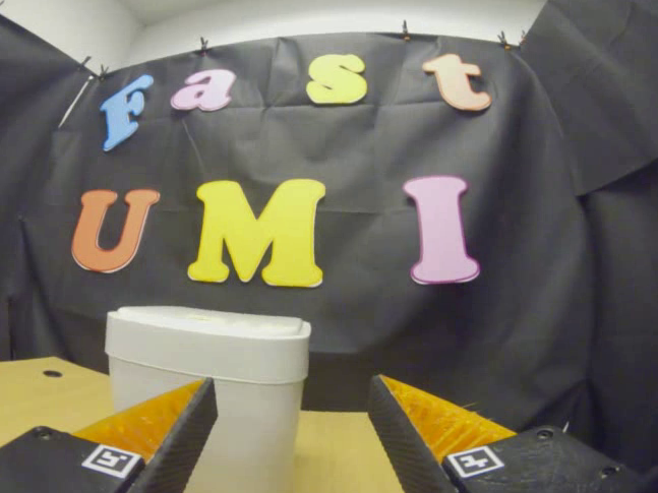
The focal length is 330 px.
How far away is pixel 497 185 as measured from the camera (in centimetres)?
72.4

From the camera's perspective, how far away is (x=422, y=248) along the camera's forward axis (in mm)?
725

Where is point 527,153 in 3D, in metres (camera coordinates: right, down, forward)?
(0.542, -0.274, 0.714)

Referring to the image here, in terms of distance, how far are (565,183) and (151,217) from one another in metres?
1.151

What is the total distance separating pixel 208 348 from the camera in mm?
249

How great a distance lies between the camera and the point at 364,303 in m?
0.724

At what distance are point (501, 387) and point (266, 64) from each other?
1.322 meters

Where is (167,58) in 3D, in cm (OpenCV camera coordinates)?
(-64.7, -89.2, 99.2)

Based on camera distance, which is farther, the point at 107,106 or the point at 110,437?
the point at 107,106

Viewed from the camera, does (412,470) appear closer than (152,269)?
Yes

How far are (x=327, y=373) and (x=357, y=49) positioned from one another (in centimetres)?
112.4

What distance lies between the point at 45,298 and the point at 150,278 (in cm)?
44.3

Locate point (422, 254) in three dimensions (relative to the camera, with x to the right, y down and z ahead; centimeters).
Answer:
(21.6, 2.2, 72.2)

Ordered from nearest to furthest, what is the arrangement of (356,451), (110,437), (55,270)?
1. (110,437)
2. (356,451)
3. (55,270)

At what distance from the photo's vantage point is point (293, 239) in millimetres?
779

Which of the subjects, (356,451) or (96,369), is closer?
(356,451)

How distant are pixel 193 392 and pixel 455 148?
2.767ft

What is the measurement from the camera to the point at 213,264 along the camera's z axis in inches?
30.51

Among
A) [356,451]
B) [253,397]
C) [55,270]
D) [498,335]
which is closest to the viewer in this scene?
[253,397]

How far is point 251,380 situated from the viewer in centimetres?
24.9

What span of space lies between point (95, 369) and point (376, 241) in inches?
35.38

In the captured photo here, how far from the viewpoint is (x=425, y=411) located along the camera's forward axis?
0.113 meters

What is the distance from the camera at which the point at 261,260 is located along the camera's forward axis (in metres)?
0.776
